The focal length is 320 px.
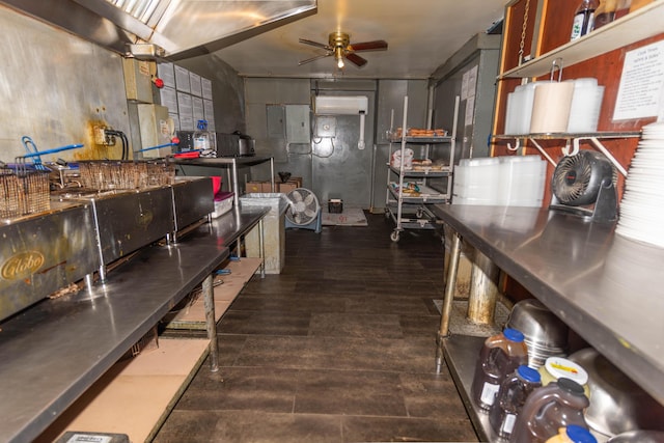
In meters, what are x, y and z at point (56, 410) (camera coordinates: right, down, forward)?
(-0.53, 0.36, 0.61)

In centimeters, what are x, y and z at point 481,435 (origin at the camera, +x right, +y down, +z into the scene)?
(48, 68, 102)

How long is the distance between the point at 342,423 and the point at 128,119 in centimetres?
247

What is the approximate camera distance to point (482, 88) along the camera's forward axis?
3.34m

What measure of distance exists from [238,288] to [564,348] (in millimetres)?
1833

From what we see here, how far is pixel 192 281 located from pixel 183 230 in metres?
0.70

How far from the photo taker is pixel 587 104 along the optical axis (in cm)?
144

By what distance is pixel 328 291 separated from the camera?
8.84ft

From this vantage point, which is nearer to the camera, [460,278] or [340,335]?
[340,335]

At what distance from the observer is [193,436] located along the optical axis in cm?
136

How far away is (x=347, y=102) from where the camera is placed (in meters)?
5.32

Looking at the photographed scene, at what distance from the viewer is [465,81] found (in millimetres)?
3770

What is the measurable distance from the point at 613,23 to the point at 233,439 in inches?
84.5

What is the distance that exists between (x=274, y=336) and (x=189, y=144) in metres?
1.93

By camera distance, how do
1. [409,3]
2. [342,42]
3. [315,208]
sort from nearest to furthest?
1. [409,3]
2. [342,42]
3. [315,208]

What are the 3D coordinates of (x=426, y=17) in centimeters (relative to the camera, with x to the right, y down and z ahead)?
(84, -182, 283)

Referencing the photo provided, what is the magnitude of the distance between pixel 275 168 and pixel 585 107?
478 cm

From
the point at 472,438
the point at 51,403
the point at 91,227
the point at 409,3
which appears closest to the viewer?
the point at 51,403

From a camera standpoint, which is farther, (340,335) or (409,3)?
(409,3)

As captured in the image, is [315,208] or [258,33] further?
[315,208]

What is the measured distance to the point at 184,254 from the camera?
145 cm

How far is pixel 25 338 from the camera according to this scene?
82 centimetres

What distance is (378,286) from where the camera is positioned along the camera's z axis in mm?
2773
